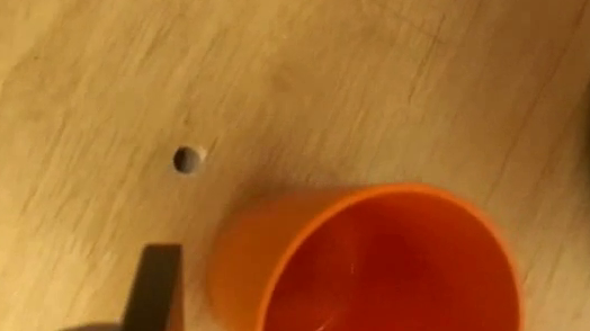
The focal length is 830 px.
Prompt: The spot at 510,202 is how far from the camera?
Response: 323 mm

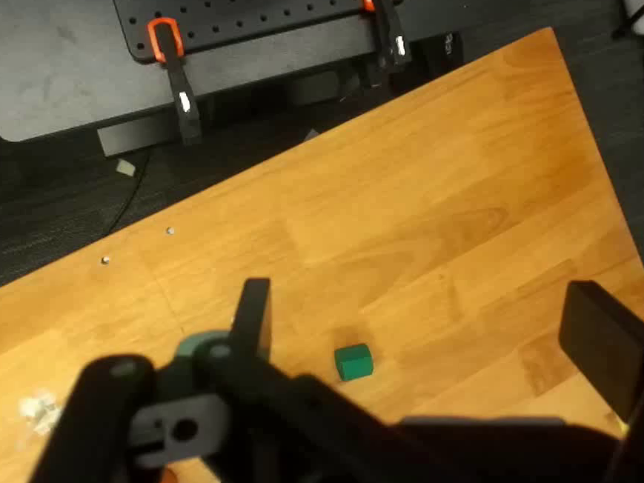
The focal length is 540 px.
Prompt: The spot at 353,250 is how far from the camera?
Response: 680 mm

